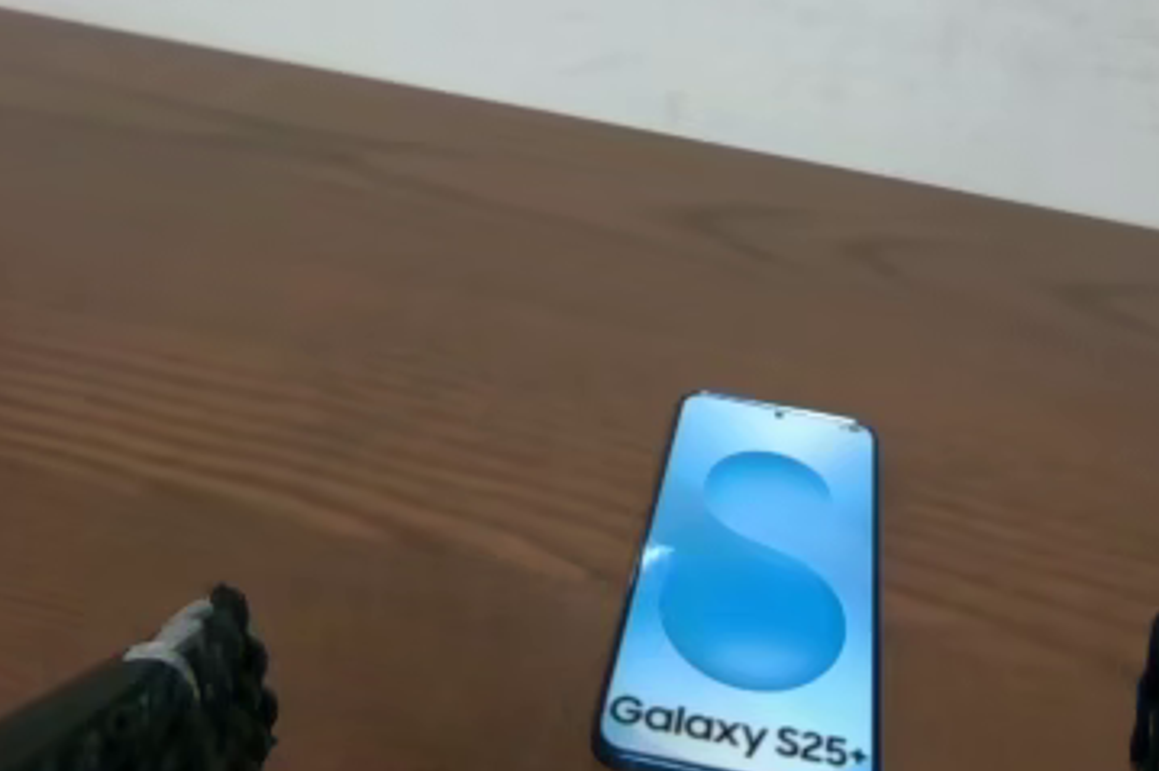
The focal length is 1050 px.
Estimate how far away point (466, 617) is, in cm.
30.0
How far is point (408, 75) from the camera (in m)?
0.613
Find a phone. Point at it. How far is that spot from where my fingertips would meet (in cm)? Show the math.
Where the fingertips would meet: pixel (702, 681), depth ≈ 9.5 cm
Phone: pixel (737, 711), depth ≈ 27.8 cm
Forward = object depth - fingertip depth = 27.8 - 9.5 = 18.3 cm
Right of the fingertips ≈ 0.8 cm
Down from the fingertips ≈ 7.3 cm
Distance = sqrt(forward^2 + right^2 + down^2) = sqrt(18.3^2 + 0.8^2 + 7.3^2) = 19.7 cm
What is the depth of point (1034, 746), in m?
0.294
